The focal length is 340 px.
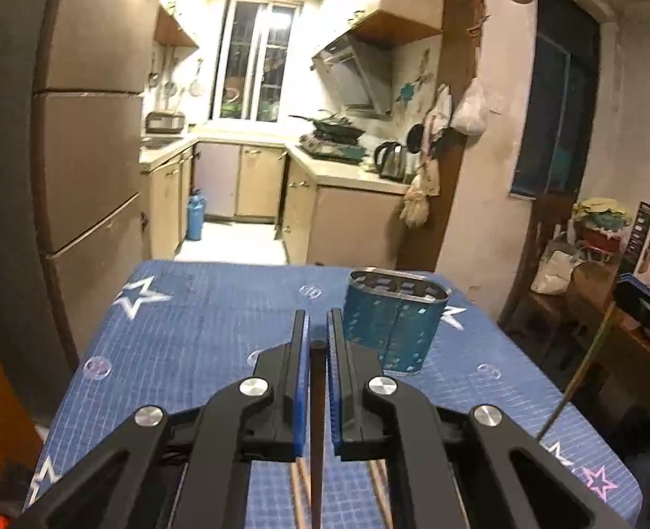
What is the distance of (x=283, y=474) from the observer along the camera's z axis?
317 millimetres

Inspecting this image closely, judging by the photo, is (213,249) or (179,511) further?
(213,249)

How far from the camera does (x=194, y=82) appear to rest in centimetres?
275.0

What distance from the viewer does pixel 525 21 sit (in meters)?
1.13

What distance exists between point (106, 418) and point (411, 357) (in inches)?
17.10

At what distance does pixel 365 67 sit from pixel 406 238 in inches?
45.32

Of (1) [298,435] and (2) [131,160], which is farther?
(2) [131,160]

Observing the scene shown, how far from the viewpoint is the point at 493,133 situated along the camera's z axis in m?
1.35

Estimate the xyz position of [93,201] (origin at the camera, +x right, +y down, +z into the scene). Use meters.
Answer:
(-0.601, -0.152, 0.719)

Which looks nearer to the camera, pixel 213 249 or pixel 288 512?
pixel 288 512

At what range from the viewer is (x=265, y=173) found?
2881mm

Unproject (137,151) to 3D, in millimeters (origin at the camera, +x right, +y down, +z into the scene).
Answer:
(-635, -373, 968)

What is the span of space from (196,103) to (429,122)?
244.0 cm

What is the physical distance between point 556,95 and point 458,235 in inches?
42.53

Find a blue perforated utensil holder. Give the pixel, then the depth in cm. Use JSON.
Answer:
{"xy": [393, 323], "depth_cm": 46.9}

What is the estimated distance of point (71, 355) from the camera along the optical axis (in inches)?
26.34

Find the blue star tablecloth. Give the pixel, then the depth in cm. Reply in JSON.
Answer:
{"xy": [195, 333], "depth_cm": 51.2}

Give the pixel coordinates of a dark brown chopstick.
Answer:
(317, 427)

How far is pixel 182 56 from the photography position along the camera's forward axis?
2582 millimetres

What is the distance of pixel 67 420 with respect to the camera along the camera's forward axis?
0.29 metres
